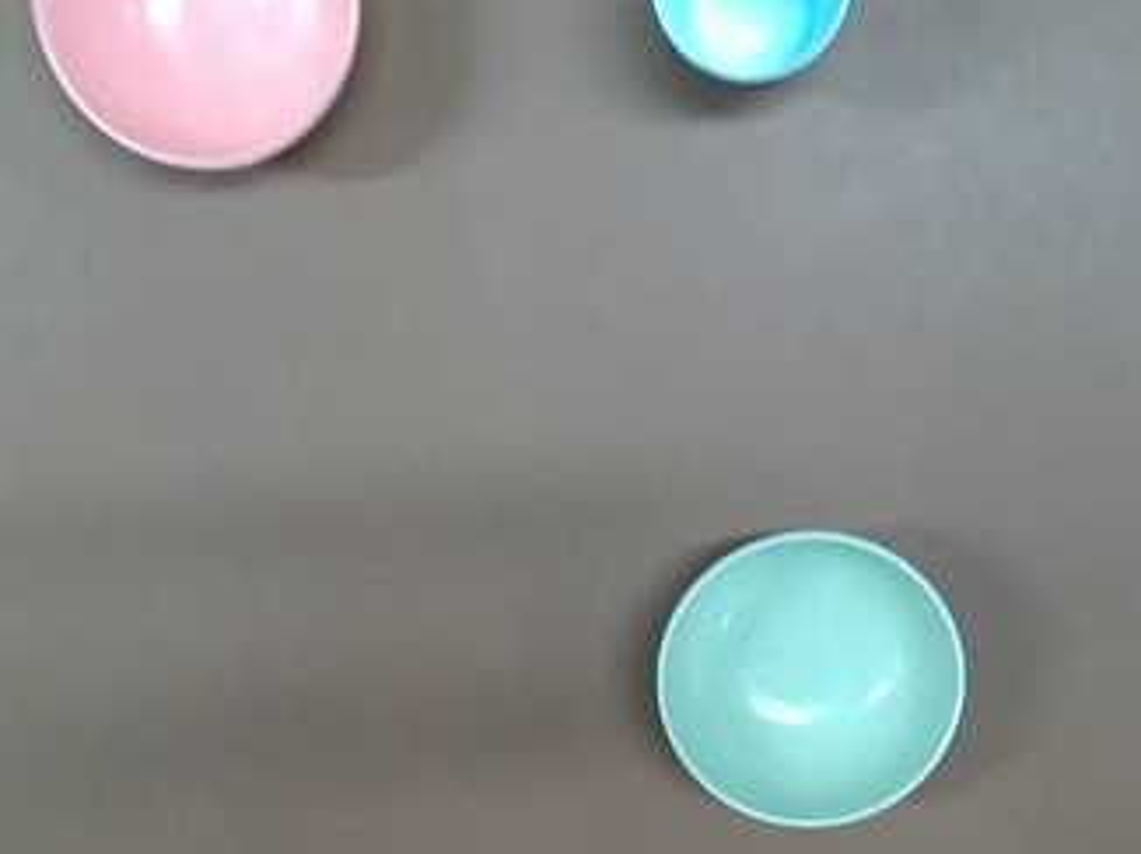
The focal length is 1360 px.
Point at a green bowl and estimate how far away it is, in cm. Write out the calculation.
Position in the image: (806, 663)
Endpoints: (659, 679), (964, 679)
Apparent size = 964 - 659 = 305 px
Physical size: about 13.7 cm
Depth = focal length * physical size / apparent size = 1360 * 13.7 / 305 = 61.1 cm
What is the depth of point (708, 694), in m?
0.630
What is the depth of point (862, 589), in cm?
62.9
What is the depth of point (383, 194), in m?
0.609
